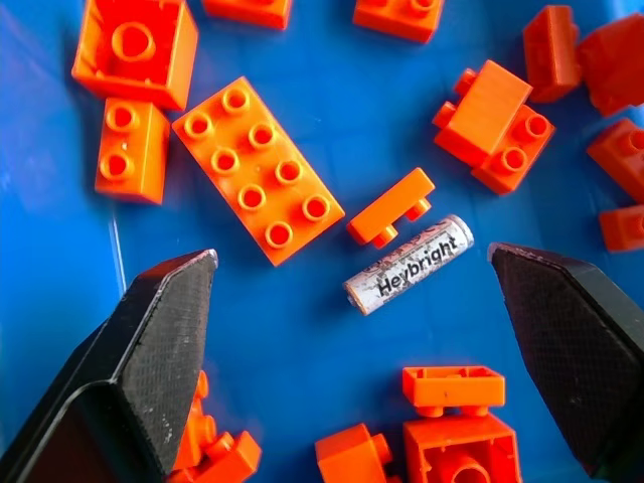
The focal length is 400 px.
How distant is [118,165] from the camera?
12.6 cm

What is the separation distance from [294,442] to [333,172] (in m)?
0.096

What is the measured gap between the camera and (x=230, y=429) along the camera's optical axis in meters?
0.136

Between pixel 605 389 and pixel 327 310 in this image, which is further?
pixel 327 310

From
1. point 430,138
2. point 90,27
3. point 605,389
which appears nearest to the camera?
point 605,389

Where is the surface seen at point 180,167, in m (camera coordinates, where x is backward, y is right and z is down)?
(-0.142, -0.049, -0.026)

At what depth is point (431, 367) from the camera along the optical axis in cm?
14.0

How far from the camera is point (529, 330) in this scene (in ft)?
0.274

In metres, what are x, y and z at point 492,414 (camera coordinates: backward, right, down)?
(-0.143, 0.063, 0.063)

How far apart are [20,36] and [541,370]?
154mm

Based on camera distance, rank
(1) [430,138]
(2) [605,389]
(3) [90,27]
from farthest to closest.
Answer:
(1) [430,138] → (3) [90,27] → (2) [605,389]

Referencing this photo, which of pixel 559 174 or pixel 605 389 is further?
pixel 559 174

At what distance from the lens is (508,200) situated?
0.485 ft

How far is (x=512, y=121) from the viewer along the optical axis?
0.140 m

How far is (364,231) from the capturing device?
0.132 meters

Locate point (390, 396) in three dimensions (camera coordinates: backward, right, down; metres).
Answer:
(-0.140, 0.026, 0.055)

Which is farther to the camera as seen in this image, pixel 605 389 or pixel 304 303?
pixel 304 303

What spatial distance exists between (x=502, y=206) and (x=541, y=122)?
33 mm

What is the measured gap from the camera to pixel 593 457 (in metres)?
0.065

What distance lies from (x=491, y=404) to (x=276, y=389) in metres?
0.072

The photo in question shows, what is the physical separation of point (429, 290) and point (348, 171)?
0.052 m

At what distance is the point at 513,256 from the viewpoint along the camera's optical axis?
0.294 ft

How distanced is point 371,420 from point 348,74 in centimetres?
12.6
